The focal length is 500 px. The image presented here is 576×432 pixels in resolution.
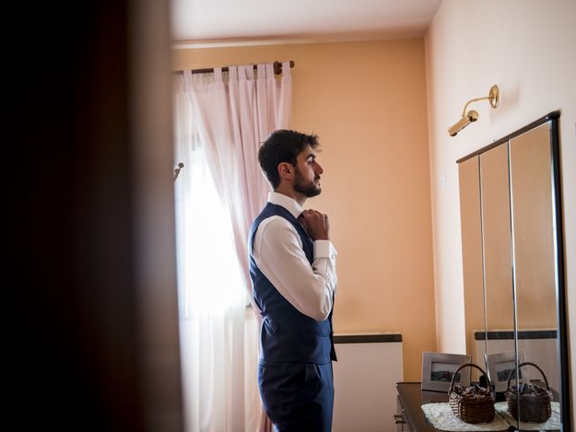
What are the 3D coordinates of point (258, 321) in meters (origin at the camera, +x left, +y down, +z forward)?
(0.19, 0.67, 3.18)

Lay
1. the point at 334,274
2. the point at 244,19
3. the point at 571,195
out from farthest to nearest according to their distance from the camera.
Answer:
the point at 244,19 > the point at 334,274 > the point at 571,195

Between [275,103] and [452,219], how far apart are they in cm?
137

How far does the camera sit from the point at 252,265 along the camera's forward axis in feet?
5.82

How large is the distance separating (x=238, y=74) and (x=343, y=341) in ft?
6.18

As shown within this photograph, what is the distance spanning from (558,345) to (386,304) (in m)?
1.90

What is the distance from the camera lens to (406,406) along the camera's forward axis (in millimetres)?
2117

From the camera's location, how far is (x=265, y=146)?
1.85 metres

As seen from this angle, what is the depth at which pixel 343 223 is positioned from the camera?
3356mm

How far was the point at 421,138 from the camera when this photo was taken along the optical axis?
11.0 feet

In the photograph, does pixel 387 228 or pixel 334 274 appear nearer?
pixel 334 274

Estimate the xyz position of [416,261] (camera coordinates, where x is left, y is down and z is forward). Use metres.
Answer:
(-0.85, 0.30, 3.34)

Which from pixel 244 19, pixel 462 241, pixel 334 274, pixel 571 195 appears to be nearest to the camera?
pixel 571 195

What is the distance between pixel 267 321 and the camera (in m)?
1.75

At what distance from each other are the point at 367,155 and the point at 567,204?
201 cm

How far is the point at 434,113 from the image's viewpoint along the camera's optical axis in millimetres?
3202

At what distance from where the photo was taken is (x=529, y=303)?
168cm

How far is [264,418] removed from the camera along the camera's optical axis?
10.3ft

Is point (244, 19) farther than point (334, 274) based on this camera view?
Yes

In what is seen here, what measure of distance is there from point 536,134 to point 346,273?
1.92m

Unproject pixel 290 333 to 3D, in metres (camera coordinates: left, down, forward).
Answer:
(-0.01, 0.39, 1.66)

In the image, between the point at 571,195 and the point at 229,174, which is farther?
the point at 229,174

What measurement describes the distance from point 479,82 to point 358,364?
186 centimetres
